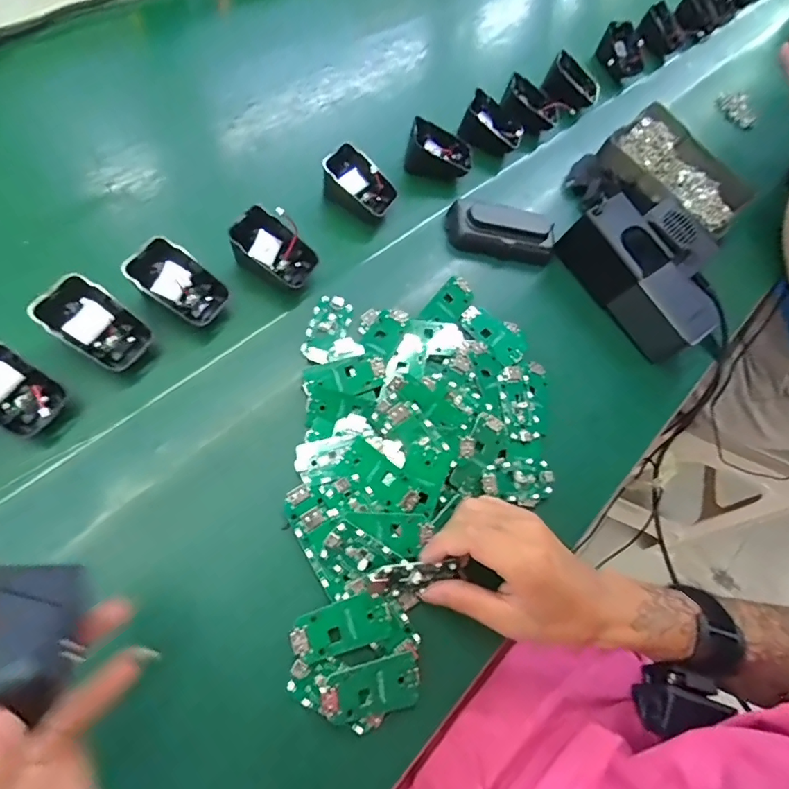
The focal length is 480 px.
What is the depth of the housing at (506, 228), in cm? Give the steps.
Endpoints: (444, 219), (554, 244)
Real span: about 10.8 cm
Span in pixels = sqrt((554 - 444)^2 + (244 - 219)^2) = 113 px
Distance from the camera = focal length * real span / span in pixels = 480 * 10.8 / 113 = 45.9 cm
